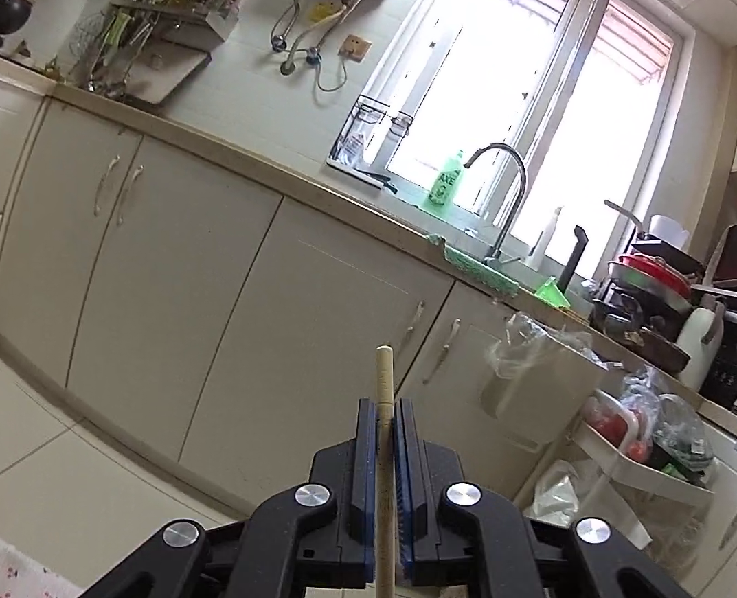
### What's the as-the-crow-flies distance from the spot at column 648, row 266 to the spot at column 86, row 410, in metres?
That's roughly 1.607 m.

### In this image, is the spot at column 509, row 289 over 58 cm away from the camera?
yes

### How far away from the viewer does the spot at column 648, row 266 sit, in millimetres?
The camera is 1037 mm from the spot at column 648, row 266.

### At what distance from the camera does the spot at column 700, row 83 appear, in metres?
That's 1.216 m.

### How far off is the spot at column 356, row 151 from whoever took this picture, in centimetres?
It's about 137.9 cm away.

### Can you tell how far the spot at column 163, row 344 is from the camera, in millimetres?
861 mm.

